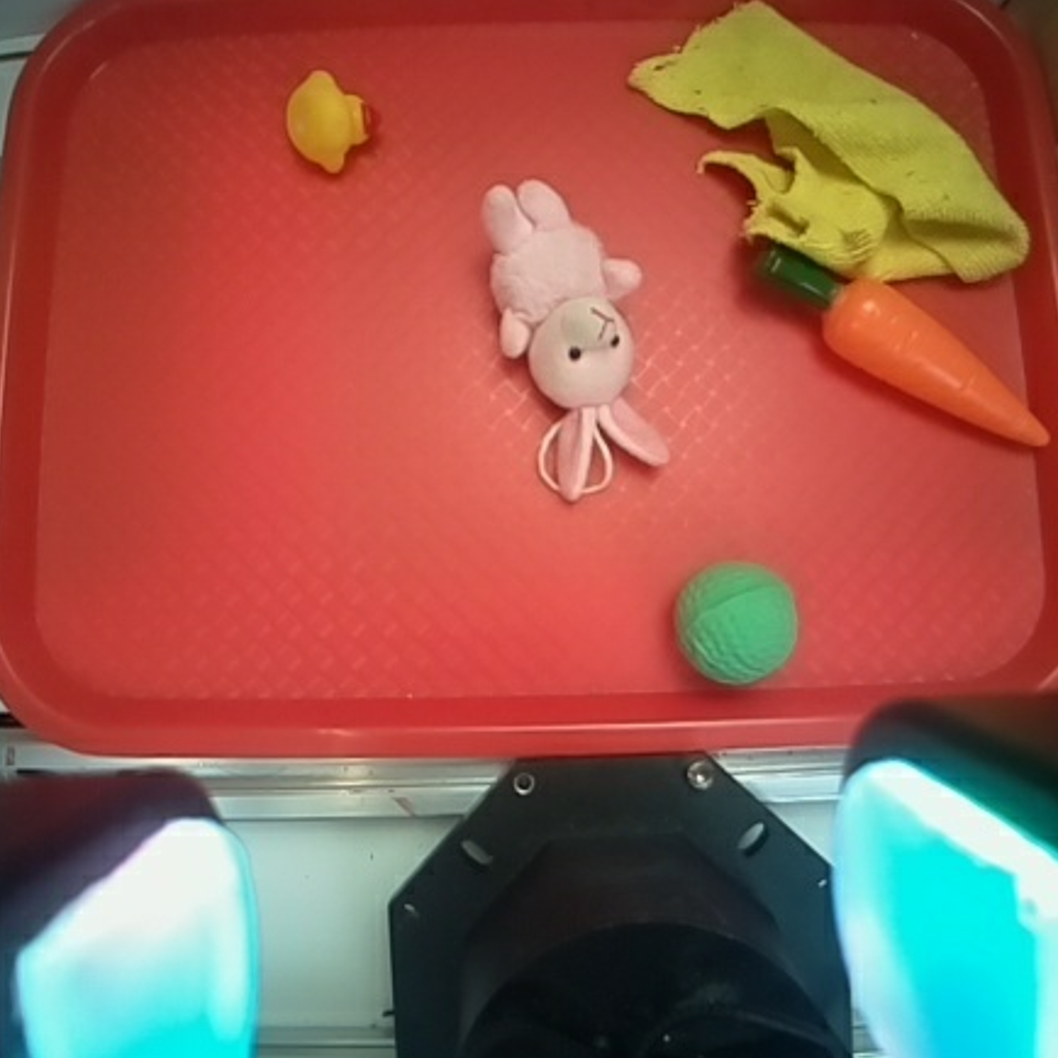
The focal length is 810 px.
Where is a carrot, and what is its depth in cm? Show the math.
Pixel: (920, 349)
Opposite edges: (763, 272), (1022, 402)
Size in pixels = sqrt((1022 - 763)^2 + (402 - 272)^2) = 290 px
Actual size ≈ 10.5 cm
Depth = focal length * actual size / size in pixels = 810 * 10.5 / 290 = 29.3 cm
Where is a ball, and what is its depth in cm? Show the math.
Pixel: (737, 622)
Opposite edges: (737, 561), (737, 686)
Size in pixels = 686 - 561 = 125 px
Actual size ≈ 4.1 cm
Depth = focal length * actual size / size in pixels = 810 * 4.1 / 125 = 26.6 cm
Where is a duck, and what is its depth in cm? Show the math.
Pixel: (325, 120)
Opposite edges: (291, 93), (354, 147)
Size in pixels = sqrt((354 - 291)^2 + (147 - 93)^2) = 83 px
Actual size ≈ 3.1 cm
Depth = focal length * actual size / size in pixels = 810 * 3.1 / 83 = 30.3 cm
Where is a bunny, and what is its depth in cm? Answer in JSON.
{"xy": [574, 327], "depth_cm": 26.6}
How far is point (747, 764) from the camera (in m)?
0.290
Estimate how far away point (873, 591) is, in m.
0.294
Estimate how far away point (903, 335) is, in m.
0.275
